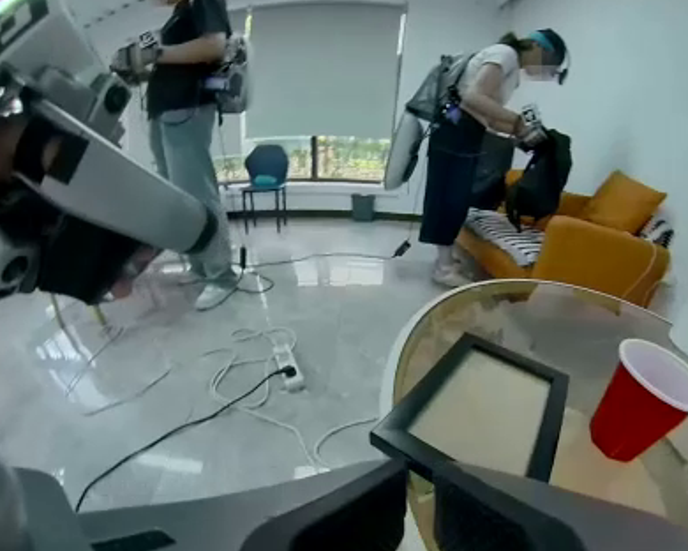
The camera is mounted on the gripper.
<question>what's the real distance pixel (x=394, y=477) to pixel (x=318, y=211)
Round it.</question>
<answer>My estimate is 329 centimetres.</answer>
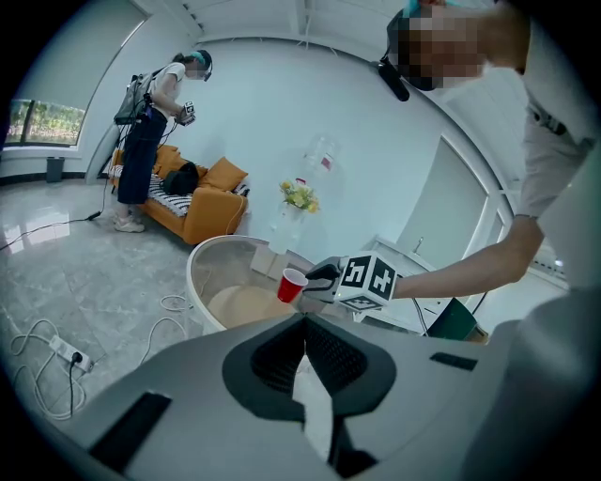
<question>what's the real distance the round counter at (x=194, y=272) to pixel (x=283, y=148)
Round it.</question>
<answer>My estimate is 137 centimetres.</answer>
